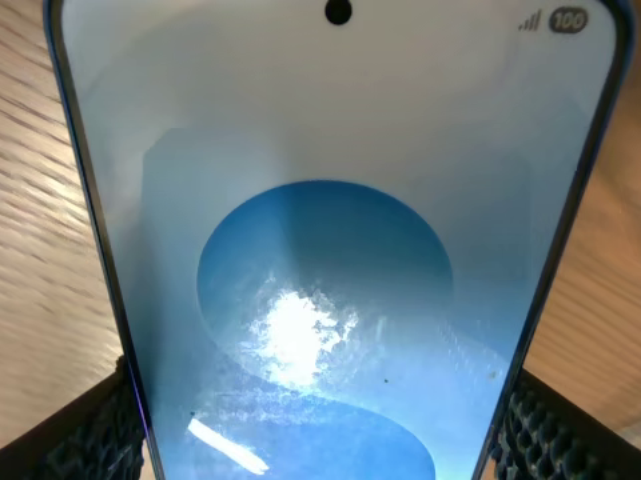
For this image, is the spot at x=608, y=278 less than 0.3 m away from the camera?
[a] Yes [b] No
a
need distance the spot at x=374, y=238 to the spot at x=608, y=278
[a] 0.109 m [b] 0.069 m
a
0.15 m — is the spot at x=315, y=127 closer than that to the camera?
[a] Yes [b] No
a
how far apart the spot at x=132, y=83 and the spot at x=409, y=338
[a] 0.061 m [b] 0.038 m
a
What's the distance from my viewpoint to the spot at x=374, y=238?
[a] 0.046 m [b] 0.071 m
b
